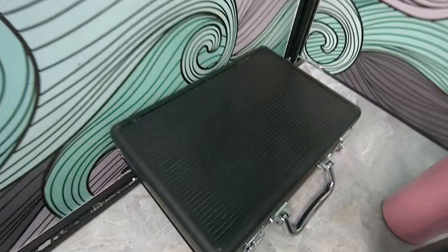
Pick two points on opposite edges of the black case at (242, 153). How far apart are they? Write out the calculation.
Physical span: about 20.0 cm
Edges: (175, 93), (290, 195)
Span in the image = sqrt((290 - 175)^2 + (195 - 93)^2) = 154 px
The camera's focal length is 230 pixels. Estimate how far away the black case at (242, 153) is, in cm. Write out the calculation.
Depth = focal length * physical span / span in the image = 230 * 20.0 / 154 = 29.9 cm
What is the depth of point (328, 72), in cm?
52.2
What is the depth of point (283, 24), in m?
0.480
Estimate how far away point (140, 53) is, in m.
0.271
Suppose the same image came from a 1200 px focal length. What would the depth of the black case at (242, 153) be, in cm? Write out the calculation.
Depth = focal length * physical span / span in the image = 1200 * 20.0 / 154 = 155.8 cm
